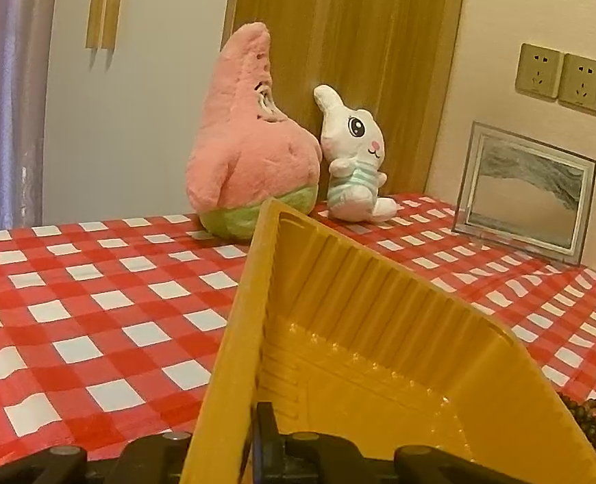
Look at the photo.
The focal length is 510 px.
farther from lens, the pink star toy at 250,142 or the table at 64,328 ... pink star toy
measured distance the table at 64,328 to the white rabbit toy at 352,163 (cm) ... 44.4
shallower of the white rabbit toy at 352,163 and the spot at pixel 254,91 ... spot at pixel 254,91
